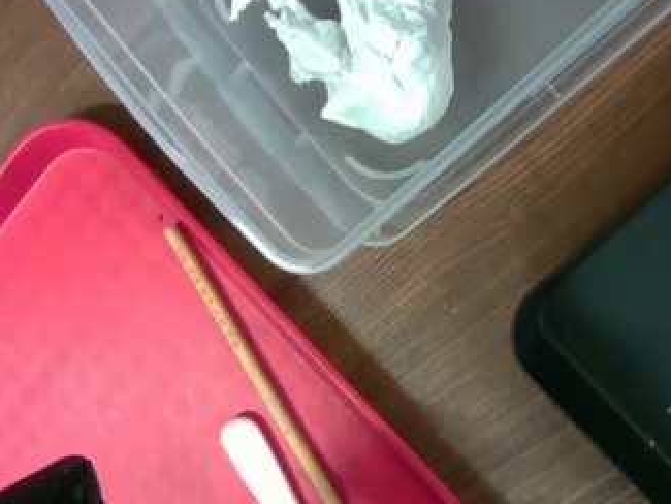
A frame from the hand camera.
Query: Camera-to-crumpled tissue at (368, 21) range? No need to be exact.
Result: 28 centimeters
Query: Between pixel (203, 79) and pixel (77, 428), which is further from where the shot was taken?
Result: pixel (77, 428)
Query: please estimate depth for pixel (283, 209)
No need to be exact.
Result: 30 centimeters
Query: So how far away from us is pixel (500, 203) in this picture? No need to be exact.
Result: 31 centimeters
